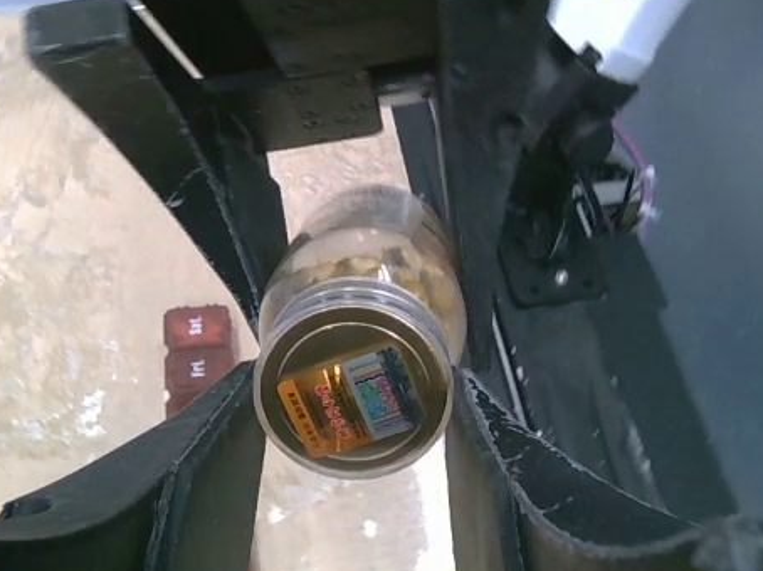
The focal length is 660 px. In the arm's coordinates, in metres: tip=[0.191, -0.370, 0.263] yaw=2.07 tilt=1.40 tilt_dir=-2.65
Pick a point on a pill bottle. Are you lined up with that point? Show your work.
Pill bottle: at (365, 318)
Where the gripper would land if lowered straight down: (356, 385)
Offset right in the picture ~ 0.001 m
Offset up in the picture ~ 0.003 m
Picture right, in the arm's axes = (cos(yaw), sin(yaw)) = (cos(2.07), sin(2.07)) = (-0.479, 0.878)
Picture up, in the arm's axes = (-sin(yaw), cos(yaw)) = (-0.878, -0.479)
Move = offset right * picture right + offset up * picture up = 0.001 * (-0.479, 0.878) + 0.003 * (-0.878, -0.479) = (-0.003, -0.001) m
Target = tip + move = (0.191, -0.370) + (-0.003, -0.001) = (0.188, -0.371) m
Distance to move = sqrt((-0.003)**2 + (-0.001)**2) = 0.003 m
Lined up (within 0.02 m)? 0.003 < 0.02, so yes
